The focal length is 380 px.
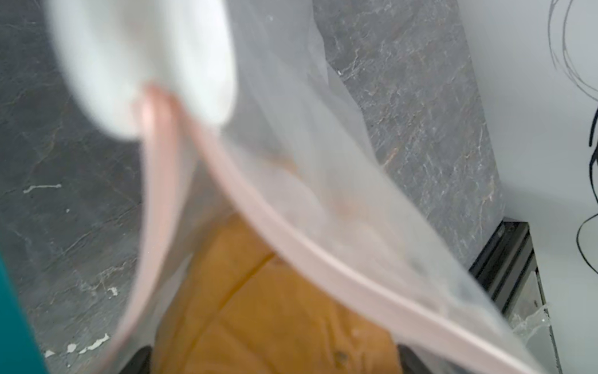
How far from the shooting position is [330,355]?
7.9cm

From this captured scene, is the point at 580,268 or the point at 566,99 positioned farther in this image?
the point at 580,268

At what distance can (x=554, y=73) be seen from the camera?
53.0 cm

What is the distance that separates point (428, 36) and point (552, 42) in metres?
0.19

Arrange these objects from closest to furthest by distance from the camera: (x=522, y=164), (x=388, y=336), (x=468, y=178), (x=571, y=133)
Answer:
1. (x=388, y=336)
2. (x=468, y=178)
3. (x=571, y=133)
4. (x=522, y=164)

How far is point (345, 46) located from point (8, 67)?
25.6 centimetres

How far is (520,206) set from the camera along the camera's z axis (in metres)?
0.62

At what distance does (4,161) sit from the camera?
0.16 m

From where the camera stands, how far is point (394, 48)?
39.6 cm

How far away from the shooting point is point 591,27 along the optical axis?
0.49 metres

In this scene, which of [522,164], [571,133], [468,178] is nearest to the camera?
[468,178]

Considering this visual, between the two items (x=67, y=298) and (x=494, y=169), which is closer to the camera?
(x=67, y=298)

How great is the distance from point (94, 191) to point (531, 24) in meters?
0.57

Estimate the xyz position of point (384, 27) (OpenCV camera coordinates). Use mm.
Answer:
(86, -152, 385)

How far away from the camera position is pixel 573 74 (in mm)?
519

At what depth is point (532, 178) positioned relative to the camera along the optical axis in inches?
23.48

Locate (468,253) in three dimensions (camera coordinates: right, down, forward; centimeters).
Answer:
(20.0, 7.1, 48.5)

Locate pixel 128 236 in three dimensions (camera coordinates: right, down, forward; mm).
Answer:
(-90, 24, 198)

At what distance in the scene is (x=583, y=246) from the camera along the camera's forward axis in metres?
0.59

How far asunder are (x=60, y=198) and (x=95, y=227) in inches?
0.83

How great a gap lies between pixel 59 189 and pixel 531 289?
0.64 meters

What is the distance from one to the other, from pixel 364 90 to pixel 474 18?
12.72 inches
